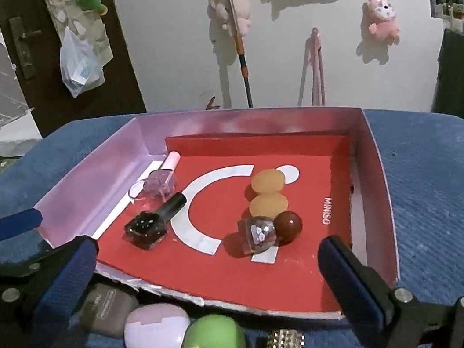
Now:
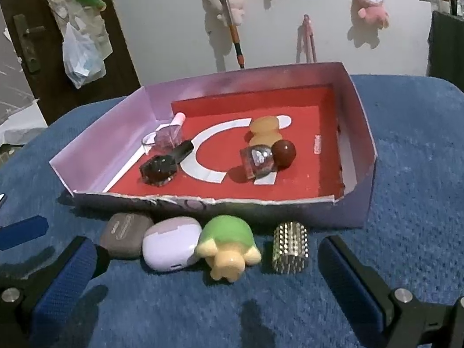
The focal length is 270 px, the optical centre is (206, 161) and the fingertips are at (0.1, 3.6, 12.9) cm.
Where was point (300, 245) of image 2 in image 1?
out of view
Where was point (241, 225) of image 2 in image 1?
[231, 333]
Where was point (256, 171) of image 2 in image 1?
[255, 247]
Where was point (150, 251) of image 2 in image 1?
[132, 342]
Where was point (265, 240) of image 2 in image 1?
[258, 336]
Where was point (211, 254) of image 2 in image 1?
out of view
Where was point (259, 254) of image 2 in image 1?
out of view
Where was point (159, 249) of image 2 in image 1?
[142, 341]
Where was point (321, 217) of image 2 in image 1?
[322, 323]
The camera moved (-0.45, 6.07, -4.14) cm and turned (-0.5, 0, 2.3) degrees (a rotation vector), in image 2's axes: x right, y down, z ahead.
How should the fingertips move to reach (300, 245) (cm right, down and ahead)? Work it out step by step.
In image 1: out of view, so can't triangulate
Depth by eye ≈ 16.8 cm
Right of the camera ≈ 6.4 cm
Down from the camera ≈ 5.7 cm
From the fingertips = (right, down, depth) − fingertips = (6.4, 5.7, 16.8) − (0.1, 3.6, 12.9) = (6.3, 2.1, 3.9) cm
Between the fingers? no
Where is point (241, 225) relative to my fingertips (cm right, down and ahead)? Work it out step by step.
In image 1: (231, 333)
Lens distortion: too large to triangulate
Depth by eye ≈ 18.8 cm
Right of the camera ≈ 2.5 cm
Down from the camera ≈ 4.6 cm
From the fingertips = (right, down, depth) − fingertips = (2.5, 4.6, 18.8) − (0.1, 3.6, 12.9) = (2.4, 1.0, 5.9) cm
Between the fingers? no
